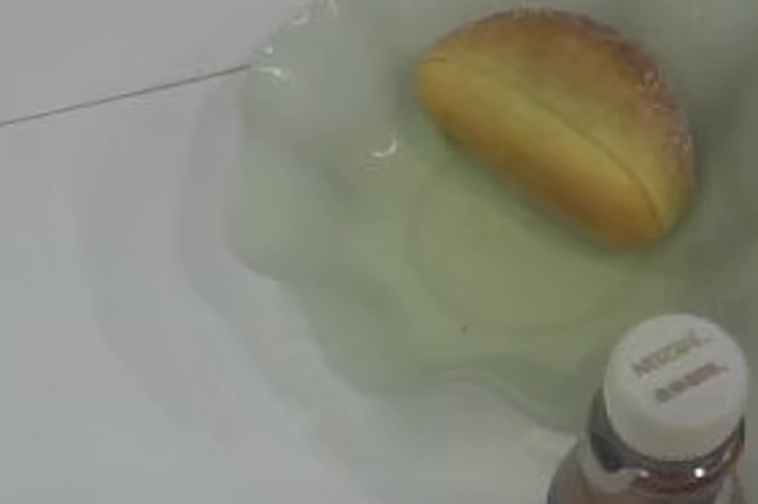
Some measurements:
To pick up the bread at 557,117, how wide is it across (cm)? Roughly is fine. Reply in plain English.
About 7cm.

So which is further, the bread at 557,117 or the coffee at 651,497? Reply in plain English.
The bread is more distant.

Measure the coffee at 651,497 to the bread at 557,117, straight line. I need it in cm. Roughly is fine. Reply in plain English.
Roughly 19cm in a straight line.

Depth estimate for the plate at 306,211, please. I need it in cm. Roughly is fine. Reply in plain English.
Somewhere near 49cm.

